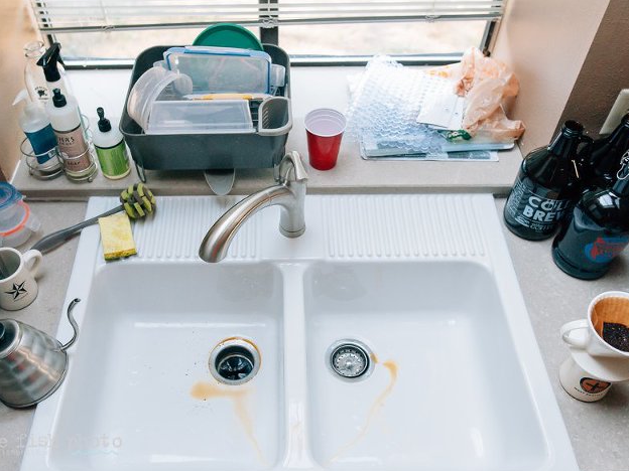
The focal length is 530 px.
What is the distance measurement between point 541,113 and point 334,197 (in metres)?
0.46

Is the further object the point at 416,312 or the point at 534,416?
the point at 416,312

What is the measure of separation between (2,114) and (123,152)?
257 millimetres

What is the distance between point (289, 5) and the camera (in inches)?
51.9

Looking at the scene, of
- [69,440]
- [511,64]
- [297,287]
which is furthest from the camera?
[511,64]

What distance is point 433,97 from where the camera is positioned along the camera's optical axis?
4.10 feet

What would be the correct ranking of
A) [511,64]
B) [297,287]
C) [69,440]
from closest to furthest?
[69,440], [297,287], [511,64]

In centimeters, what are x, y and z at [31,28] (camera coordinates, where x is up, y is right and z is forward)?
(49, -67, 122)

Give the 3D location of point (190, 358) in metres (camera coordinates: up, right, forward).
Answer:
(-0.25, -0.25, 1.03)

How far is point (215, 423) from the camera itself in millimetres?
942

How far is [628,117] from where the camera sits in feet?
3.06

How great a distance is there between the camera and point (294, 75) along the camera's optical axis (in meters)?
1.43

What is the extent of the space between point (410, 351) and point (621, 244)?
0.42 metres

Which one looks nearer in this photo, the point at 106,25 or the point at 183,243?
the point at 183,243

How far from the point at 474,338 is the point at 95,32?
3.82ft

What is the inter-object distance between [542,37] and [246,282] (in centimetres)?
79

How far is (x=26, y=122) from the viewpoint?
1.02 m

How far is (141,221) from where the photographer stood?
107 cm

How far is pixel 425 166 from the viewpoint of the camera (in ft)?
3.86

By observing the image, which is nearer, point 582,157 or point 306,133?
point 582,157

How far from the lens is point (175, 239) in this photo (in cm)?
105

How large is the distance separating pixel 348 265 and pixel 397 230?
0.44ft

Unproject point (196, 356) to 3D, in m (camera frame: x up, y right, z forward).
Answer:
(-0.24, -0.24, 1.04)
